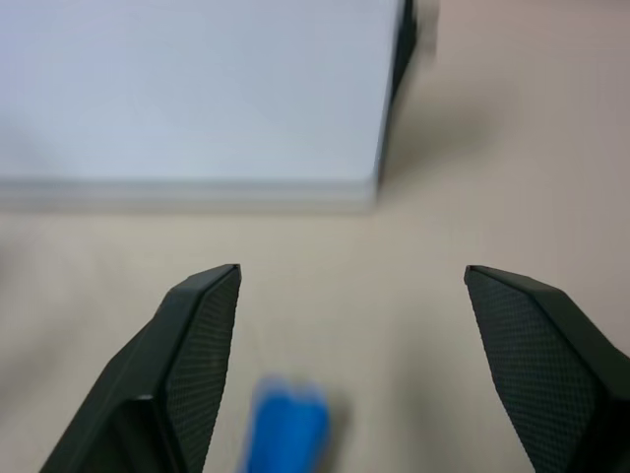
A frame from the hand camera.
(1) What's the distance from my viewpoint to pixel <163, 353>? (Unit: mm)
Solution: 61 millimetres
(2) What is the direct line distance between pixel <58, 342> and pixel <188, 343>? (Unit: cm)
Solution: 17.1 centimetres
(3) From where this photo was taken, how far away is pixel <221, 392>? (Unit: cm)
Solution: 8.5 centimetres
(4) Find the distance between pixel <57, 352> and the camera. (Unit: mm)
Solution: 191 millimetres
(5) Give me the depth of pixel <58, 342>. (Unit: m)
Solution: 0.194 metres
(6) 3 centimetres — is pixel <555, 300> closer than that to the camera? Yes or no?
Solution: no
